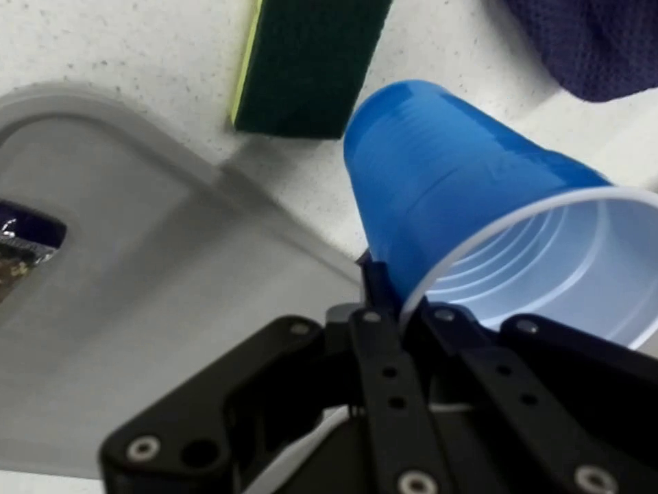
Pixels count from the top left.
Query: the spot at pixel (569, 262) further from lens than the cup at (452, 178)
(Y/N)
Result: Y
